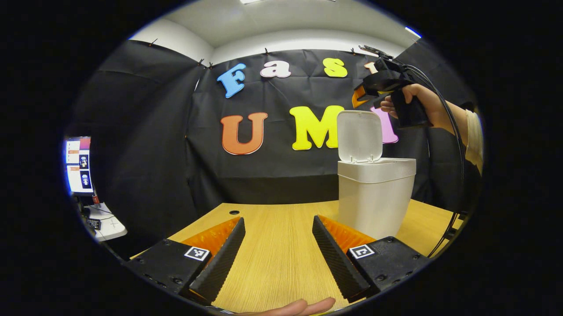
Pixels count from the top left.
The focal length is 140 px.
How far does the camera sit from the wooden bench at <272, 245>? 13.3 inches.
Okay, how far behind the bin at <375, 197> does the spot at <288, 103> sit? 20.7 inches.
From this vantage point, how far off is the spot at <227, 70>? 32.1 inches.
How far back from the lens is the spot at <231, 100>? 32.1 inches.
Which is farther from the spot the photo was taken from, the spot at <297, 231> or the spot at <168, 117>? The spot at <168, 117>.
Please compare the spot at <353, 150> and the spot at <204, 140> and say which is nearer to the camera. The spot at <353, 150>.
